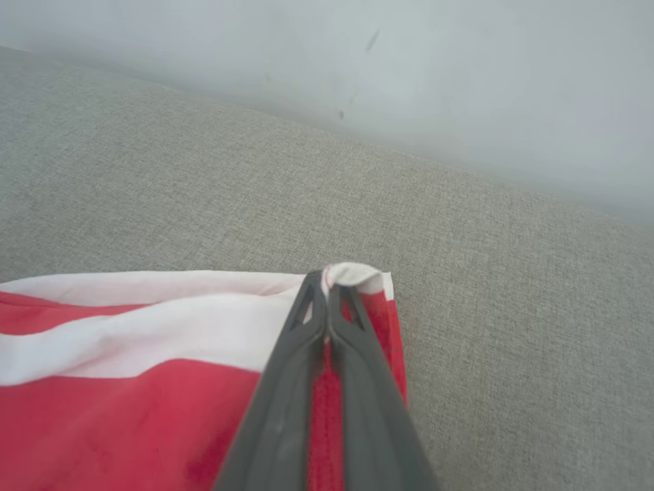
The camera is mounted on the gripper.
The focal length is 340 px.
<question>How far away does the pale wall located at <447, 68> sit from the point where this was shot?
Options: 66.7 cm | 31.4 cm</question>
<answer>31.4 cm</answer>
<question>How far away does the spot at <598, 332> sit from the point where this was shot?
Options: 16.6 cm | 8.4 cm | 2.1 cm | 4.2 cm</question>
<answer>16.6 cm</answer>
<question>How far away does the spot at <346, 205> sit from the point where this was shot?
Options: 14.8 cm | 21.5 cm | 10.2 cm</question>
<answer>21.5 cm</answer>
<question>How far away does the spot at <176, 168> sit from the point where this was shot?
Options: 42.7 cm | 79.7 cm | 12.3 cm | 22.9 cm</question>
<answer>22.9 cm</answer>
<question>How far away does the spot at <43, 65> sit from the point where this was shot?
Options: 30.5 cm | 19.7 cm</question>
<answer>30.5 cm</answer>
